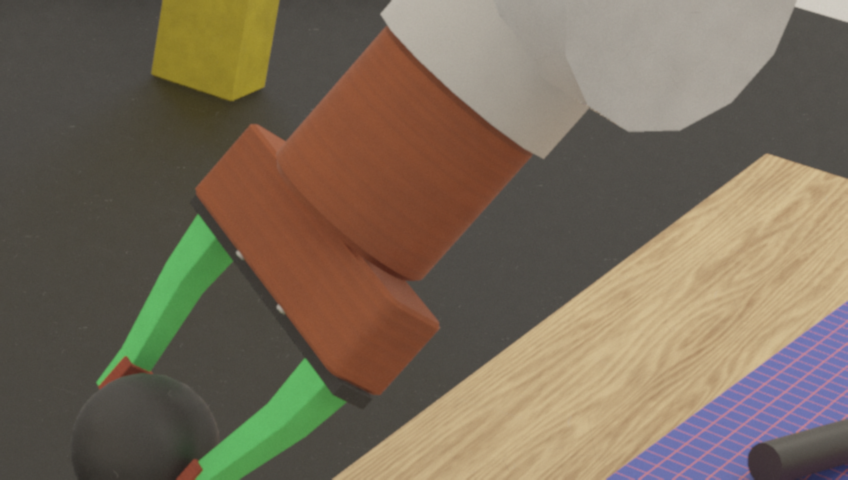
Question: What is the depth value of the ball @ column 141, row 430?
(A) 215 mm
(B) 942 mm
(C) 450 mm
Answer: B

Question: At what distance from the camera does pixel column 138, row 50 appear?
(A) 2353 mm
(B) 4859 mm
Answer: B

Question: quick q: pixel column 264, row 237 farther from cam than pixel column 836, row 427?
(A) Yes
(B) No
Answer: B

Question: Between the ball @ column 141, row 430 and pixel column 138, row 50, how far is it?
(A) 3965 mm
(B) 6709 mm
(C) 11351 mm
Answer: A

Question: does pixel column 336, row 274 sit closer to the lens than pixel column 165, row 162 does
(A) Yes
(B) No
Answer: A

Question: What's the spatial distance between pixel column 336, row 274 and pixel column 699, row 111?
(A) 143 mm
(B) 217 mm
(C) 327 mm
(D) 494 mm
Answer: A

Question: Please tell me the depth of pixel column 802, row 475 as seen from the camera.
(A) 2758 mm
(B) 1433 mm
(C) 744 mm
(D) 5308 mm
Answer: B

Question: Is the gap between the camera and pixel column 699, row 111 smaller than 400 mm?
(A) No
(B) Yes
Answer: A

